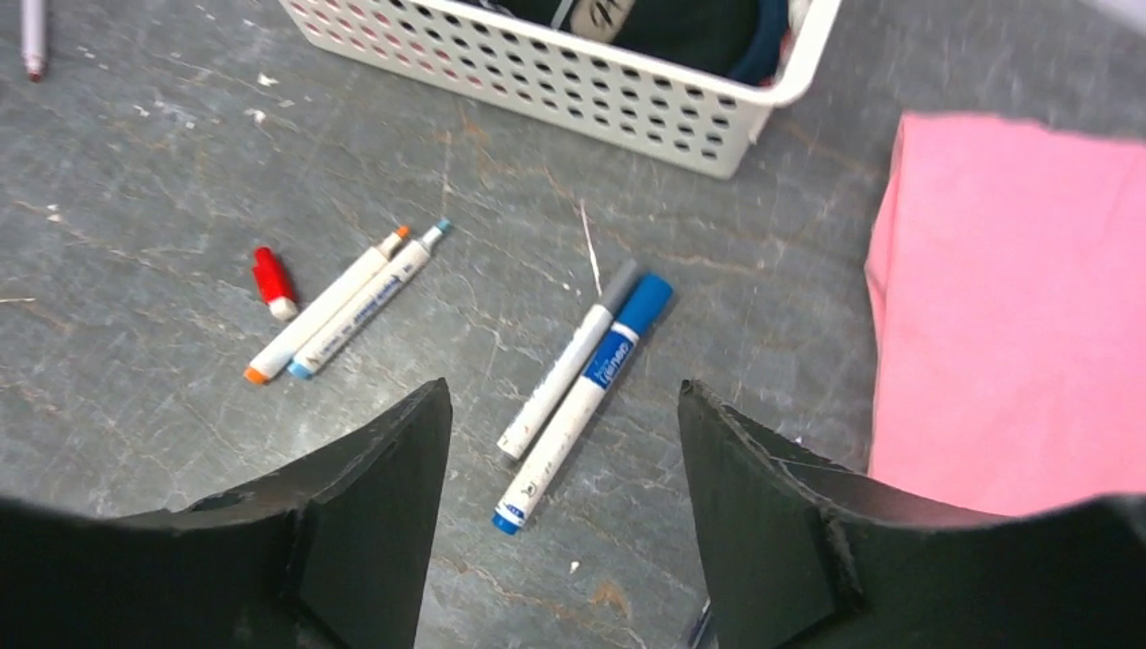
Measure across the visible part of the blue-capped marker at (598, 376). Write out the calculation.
True span ~ 14.1 cm
Edges: (500, 528), (662, 280)
Span in the image = sqrt((662 - 500)**2 + (528 - 280)**2) = 296 px
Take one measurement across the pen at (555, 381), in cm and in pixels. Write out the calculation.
True span ~ 11.5 cm
Edges: (507, 452), (637, 263)
Span in the image = sqrt((637 - 507)**2 + (452 - 263)**2) = 229 px
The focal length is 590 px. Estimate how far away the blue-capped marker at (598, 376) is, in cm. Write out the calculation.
Depth = focal length * true span / span in the image = 590 * 14.1 / 296 = 28.1 cm
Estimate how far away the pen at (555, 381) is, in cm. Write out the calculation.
Depth = focal length * true span / span in the image = 590 * 11.5 / 229 = 29.6 cm
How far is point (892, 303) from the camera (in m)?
0.275
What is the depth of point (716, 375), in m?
0.294
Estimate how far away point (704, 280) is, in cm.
30.7
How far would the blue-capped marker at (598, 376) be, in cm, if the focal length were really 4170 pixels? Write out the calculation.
Depth = focal length * true span / span in the image = 4170 * 14.1 / 296 = 198.6 cm
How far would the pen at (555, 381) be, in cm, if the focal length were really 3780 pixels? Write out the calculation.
Depth = focal length * true span / span in the image = 3780 * 11.5 / 229 = 189.8 cm
